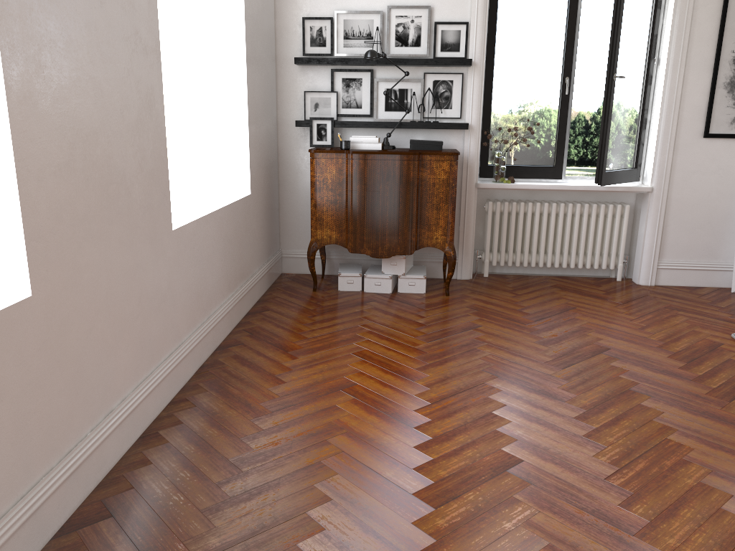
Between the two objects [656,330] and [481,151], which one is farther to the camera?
[481,151]

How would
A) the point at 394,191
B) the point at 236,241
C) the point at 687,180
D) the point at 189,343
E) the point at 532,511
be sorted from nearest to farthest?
1. the point at 532,511
2. the point at 189,343
3. the point at 236,241
4. the point at 394,191
5. the point at 687,180

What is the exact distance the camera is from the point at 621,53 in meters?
5.24

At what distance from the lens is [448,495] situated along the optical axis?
258cm

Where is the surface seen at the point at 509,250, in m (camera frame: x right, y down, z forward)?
(1.35, -0.37, 6.04)

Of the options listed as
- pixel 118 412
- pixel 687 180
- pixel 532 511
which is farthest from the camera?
pixel 687 180

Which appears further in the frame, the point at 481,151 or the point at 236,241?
the point at 481,151

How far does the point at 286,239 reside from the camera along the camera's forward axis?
6058 millimetres

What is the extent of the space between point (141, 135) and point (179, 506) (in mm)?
1656

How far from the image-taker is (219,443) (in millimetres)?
2951

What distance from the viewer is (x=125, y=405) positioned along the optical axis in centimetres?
285

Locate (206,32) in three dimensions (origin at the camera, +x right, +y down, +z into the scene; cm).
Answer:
(-118, -188, 465)

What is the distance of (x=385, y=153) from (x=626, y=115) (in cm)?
219

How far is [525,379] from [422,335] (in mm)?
921

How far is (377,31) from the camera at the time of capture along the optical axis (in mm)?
5479

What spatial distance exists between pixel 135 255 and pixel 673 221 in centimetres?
477

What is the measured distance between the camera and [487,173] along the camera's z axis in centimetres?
600

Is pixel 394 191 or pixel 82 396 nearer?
pixel 82 396

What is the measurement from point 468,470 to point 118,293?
1704mm

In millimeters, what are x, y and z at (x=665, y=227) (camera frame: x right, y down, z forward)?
(2693, -564, 5760)

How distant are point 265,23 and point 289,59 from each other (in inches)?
17.4

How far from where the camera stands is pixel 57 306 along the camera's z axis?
2.30m

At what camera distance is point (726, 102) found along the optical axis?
17.8ft
